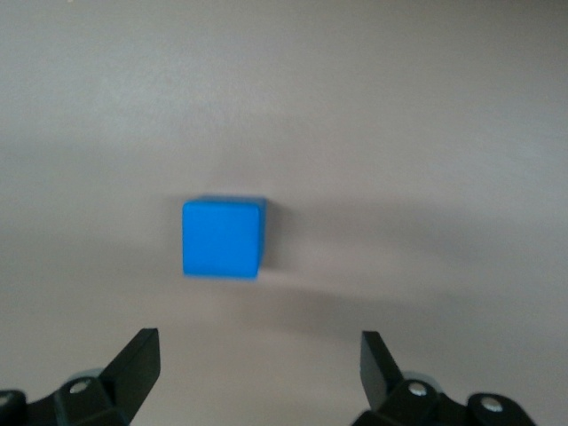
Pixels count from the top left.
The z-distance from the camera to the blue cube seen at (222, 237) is 9 inches.
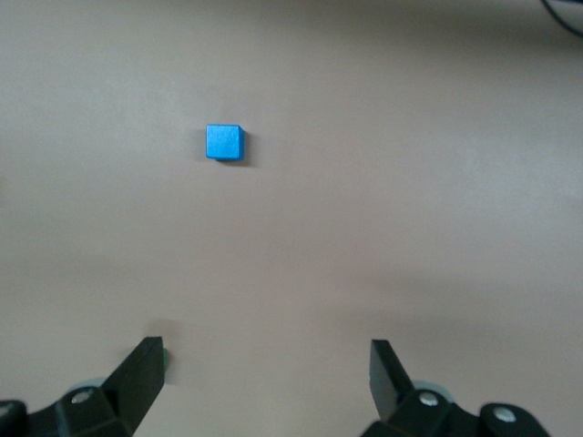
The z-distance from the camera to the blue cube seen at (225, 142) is 20 inches.
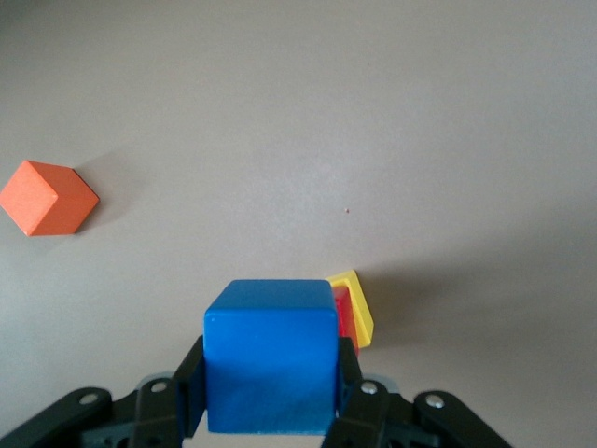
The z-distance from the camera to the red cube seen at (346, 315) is 9 inches.
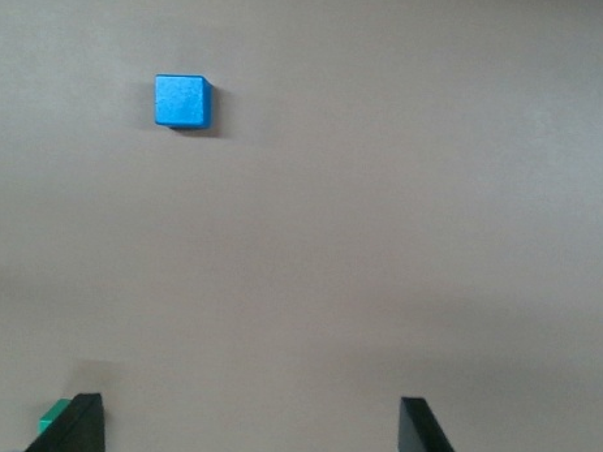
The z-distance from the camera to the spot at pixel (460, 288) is 23 inches.
